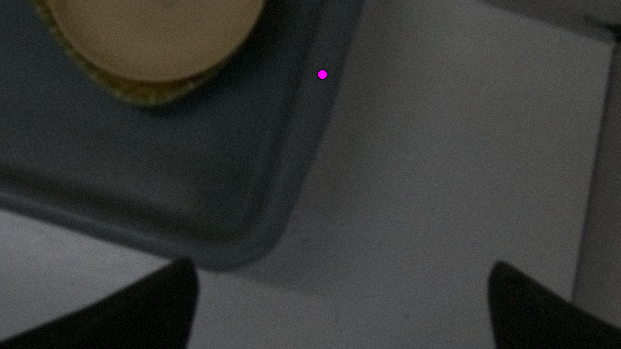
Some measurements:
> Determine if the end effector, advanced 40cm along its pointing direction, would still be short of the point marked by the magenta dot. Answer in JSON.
{"answer": false}
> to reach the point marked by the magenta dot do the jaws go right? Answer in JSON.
{"answer": false}
